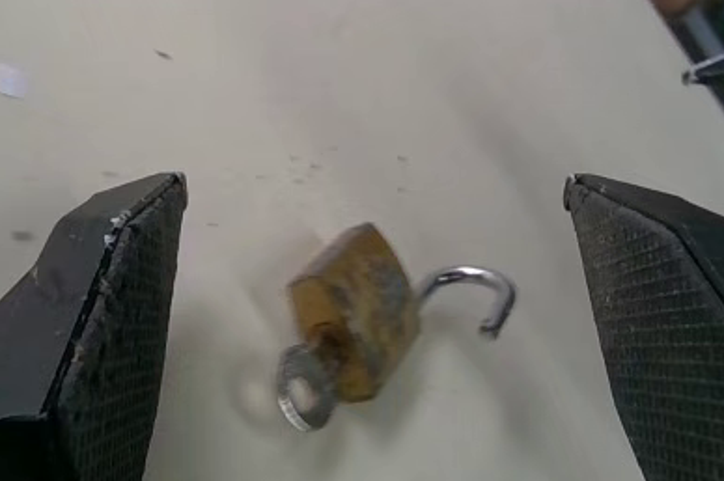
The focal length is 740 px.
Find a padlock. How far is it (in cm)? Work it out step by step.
Pixel: (355, 304)
Edge pixels: (340, 236), (402, 357)
Span in the image = √((402 - 340)² + (357 - 236)²) = 136 px
True span ≈ 2.4 cm
Distance = focal length × true span / span in the image = 740 × 2.4 / 136 = 13.1 cm
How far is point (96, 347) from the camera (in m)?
0.067
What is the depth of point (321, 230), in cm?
14.7
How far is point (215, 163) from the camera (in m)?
0.136
